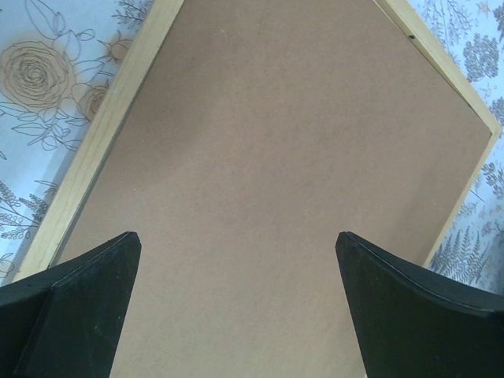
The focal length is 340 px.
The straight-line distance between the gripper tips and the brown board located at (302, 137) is 0.174 metres.
